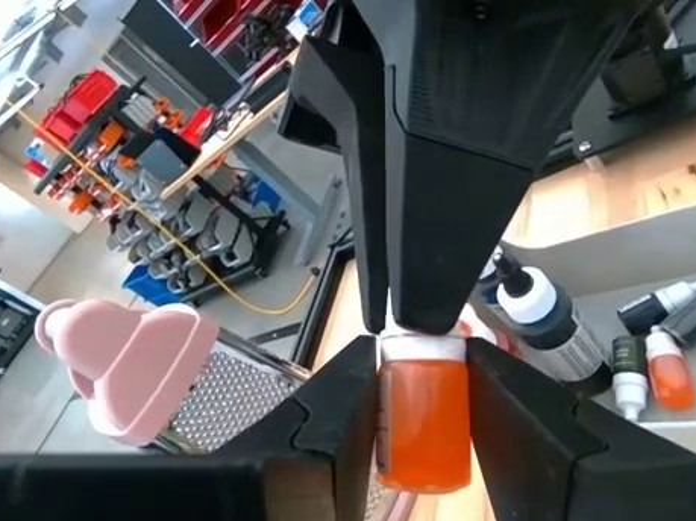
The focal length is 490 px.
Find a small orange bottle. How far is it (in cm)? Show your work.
Pixel: (425, 415)
Endpoints: (423, 335), (423, 492)
Span in the image = 492 - 335 = 157 px
Actual span ≈ 2.9 cm
Depth = focal length · actual span / span in the image = 490 · 2.9 / 157 = 9.1 cm
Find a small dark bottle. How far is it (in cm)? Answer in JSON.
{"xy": [687, 323], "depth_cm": 26.6}
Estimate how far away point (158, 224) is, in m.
2.739
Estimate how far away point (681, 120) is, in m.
0.354
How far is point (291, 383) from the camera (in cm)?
30.5
